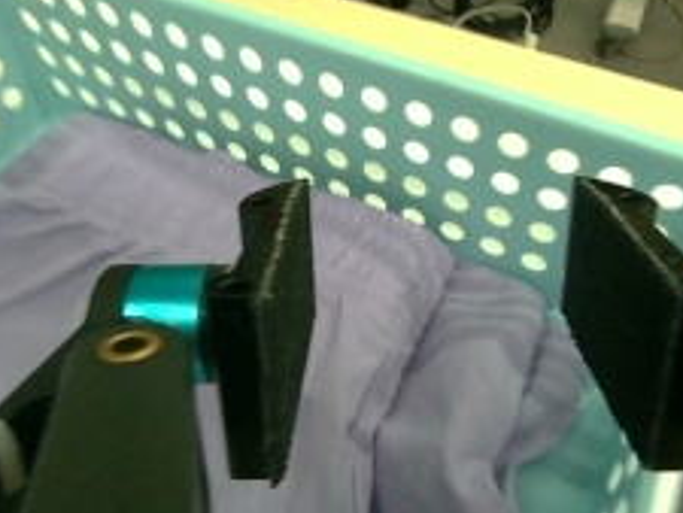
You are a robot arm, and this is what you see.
3D distance between the spot at pixel (235, 165) and the spot at pixel (332, 465): 4.5 inches.
3D distance between the spot at pixel (484, 402) and the spot at pixel (584, 150): 3.0 inches.
3D distance between the spot at pixel (220, 31) and the spot at pixel (465, 326): 4.8 inches.
depth to the spot at pixel (332, 465): 7.0 inches.
the spot at pixel (584, 150) observed depth: 6.9 inches.
measured depth of the spot at pixel (220, 31): 8.4 inches.
the spot at pixel (465, 326) z-depth: 8.2 inches.
